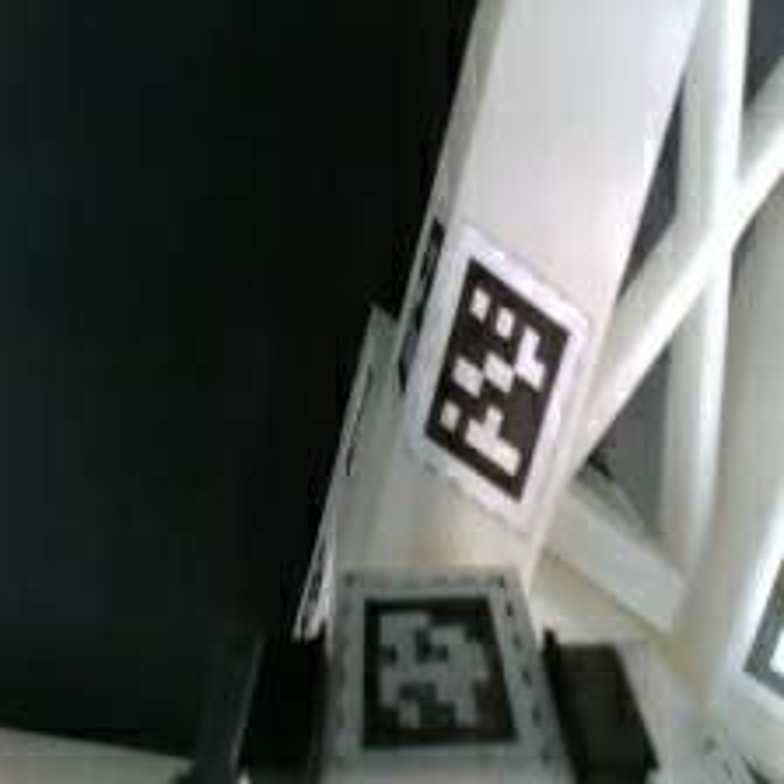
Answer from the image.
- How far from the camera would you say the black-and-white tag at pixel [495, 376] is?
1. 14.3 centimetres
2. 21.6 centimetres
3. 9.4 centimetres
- 3
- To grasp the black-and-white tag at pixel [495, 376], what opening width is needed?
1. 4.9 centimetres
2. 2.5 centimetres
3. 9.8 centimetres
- 2
